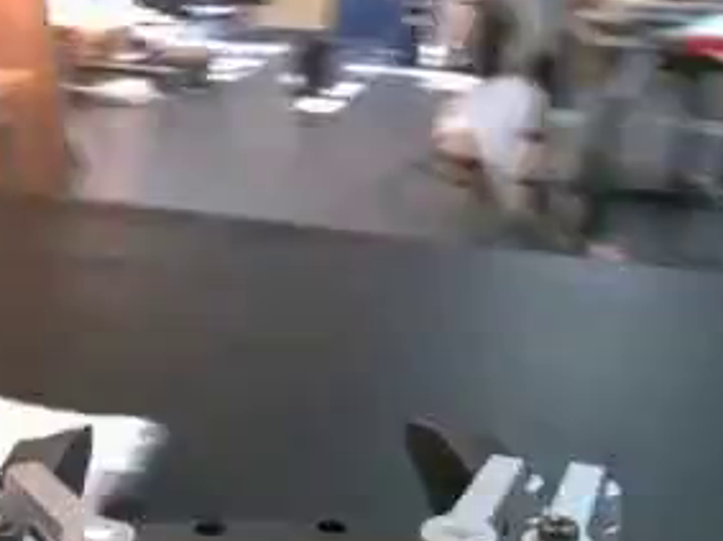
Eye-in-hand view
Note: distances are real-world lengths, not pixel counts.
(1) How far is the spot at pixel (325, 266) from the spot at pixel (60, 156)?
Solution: ~781 mm
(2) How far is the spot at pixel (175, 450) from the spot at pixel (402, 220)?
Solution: ~3060 mm
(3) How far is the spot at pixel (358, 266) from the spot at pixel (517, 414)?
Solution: ~197 mm
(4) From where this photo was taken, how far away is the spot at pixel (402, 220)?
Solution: ~3409 mm
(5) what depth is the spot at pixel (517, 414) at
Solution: ~432 mm
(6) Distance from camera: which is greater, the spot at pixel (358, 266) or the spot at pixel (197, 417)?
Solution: the spot at pixel (358, 266)
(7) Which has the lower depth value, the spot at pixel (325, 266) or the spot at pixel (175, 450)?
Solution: the spot at pixel (175, 450)
